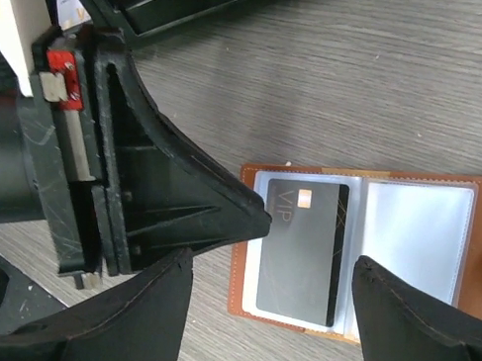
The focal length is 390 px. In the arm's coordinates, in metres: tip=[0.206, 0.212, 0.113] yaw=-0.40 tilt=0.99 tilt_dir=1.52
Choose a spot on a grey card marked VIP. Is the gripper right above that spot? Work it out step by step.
Grey card marked VIP: pixel (301, 250)
Where the gripper would land: (339, 250)
Gap right in the image ≈ -0.024 m
Gap up in the image ≈ -0.002 m
Image right, in the arm's axes = (cos(yaw), sin(yaw)) = (cos(-0.40), sin(-0.40)) = (0.921, -0.389)
Image up, in the arm's axes = (-sin(yaw), cos(yaw)) = (0.389, 0.921)
Move = gap right × image right + gap up × image up = -0.024 × (0.921, -0.389) + (-0.002) × (0.389, 0.921) = (-0.023, 0.007) m
Goal = tip + move = (0.206, 0.212) + (-0.023, 0.007) = (0.183, 0.219) m
Distance to move = √((-0.023)² + 0.007²) = 0.024 m
Lined up (within 0.02 m)? 0.024 ≥ 0.02, so no
